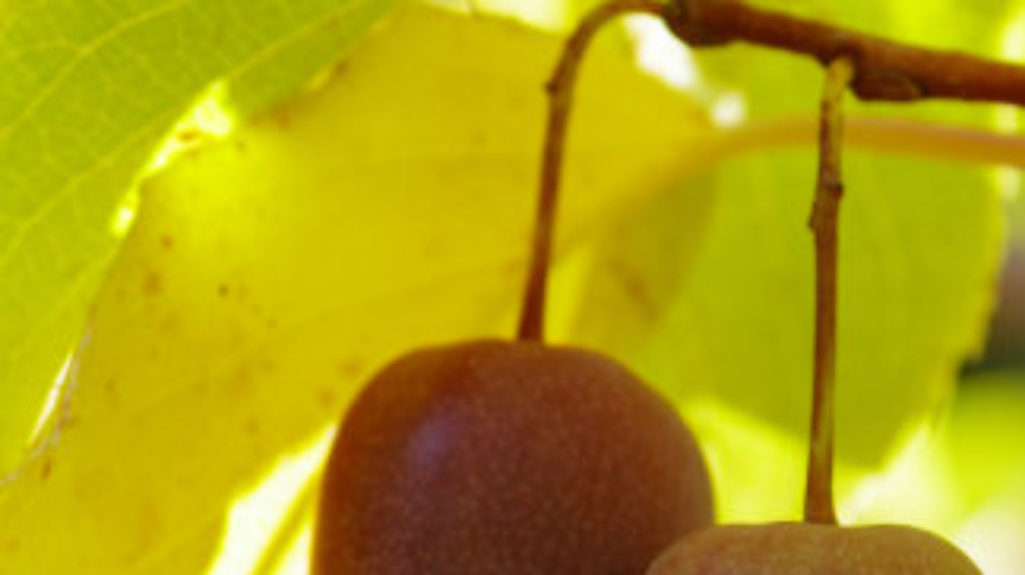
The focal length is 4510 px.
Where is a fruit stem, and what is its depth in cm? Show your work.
Pixel: (827, 289)
Opposite edges: (817, 519), (836, 58)
Apparent size = √((836 − 817)² + (519 − 58)²) = 461 px
True size ≈ 2.3 cm
Depth = focal length × true size / apparent size = 4510 × 2.3 / 461 = 22.5 cm
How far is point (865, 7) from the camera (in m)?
0.279
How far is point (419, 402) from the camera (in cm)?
23.3
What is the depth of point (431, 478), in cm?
23.1
